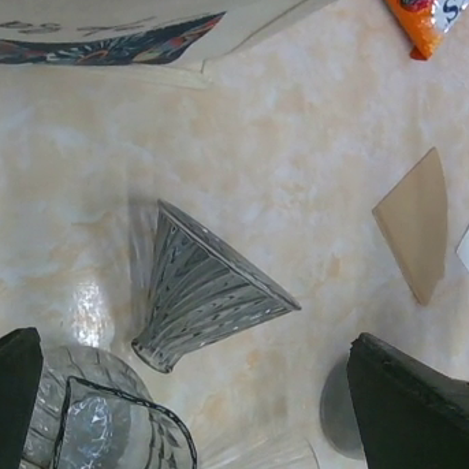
Is the tote bag at (60,7) on the gripper's right or left side?
left
Tell me how much farther the gripper must advance to line up with the tote bag at (60,7). Give it in cm.
4.9
